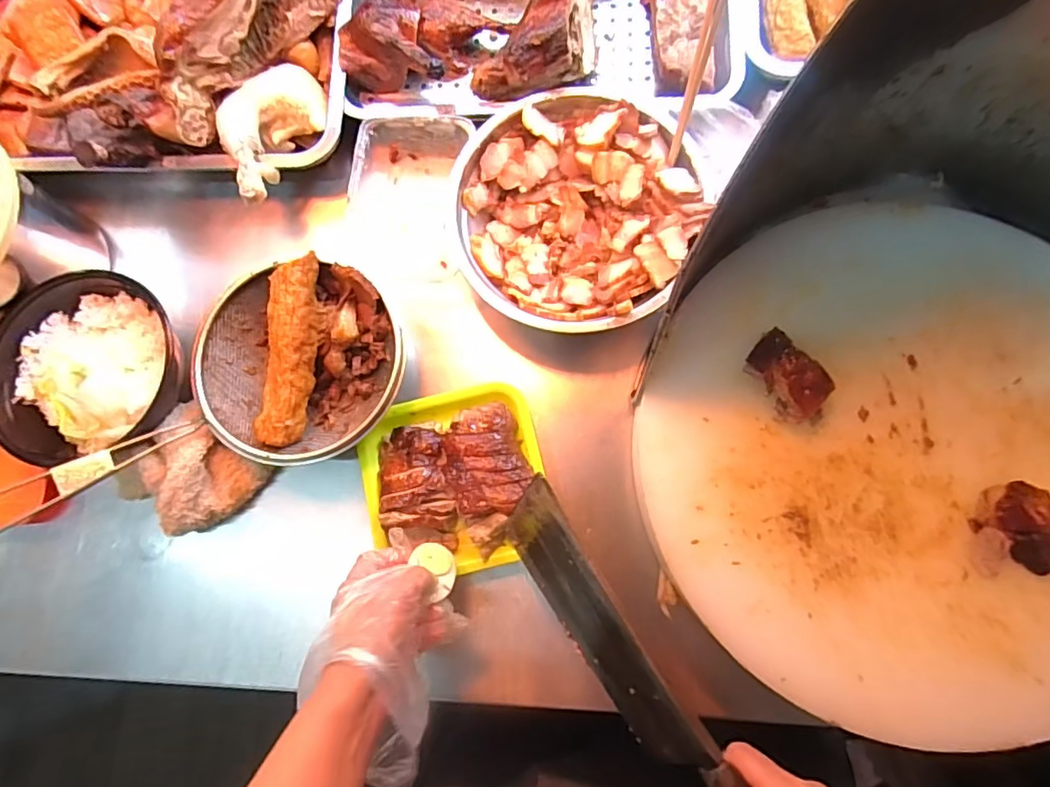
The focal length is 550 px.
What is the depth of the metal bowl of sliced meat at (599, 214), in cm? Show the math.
Endpoints: (455, 206), (713, 206)
Actual size ≈ 22.4 cm
Size in pixels = 713 - 455 = 258 px
Distance from the camera = focal length · actual size / size in pixels = 550 · 22.4 / 258 = 47.8 cm
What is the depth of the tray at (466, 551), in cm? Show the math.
Endpoints: (461, 388), (461, 575)
Actual size ≈ 16.0 cm
Size in pixels = 575 - 388 = 187 px
Distance from the camera = focal length · actual size / size in pixels = 550 · 16.0 / 187 = 47.1 cm
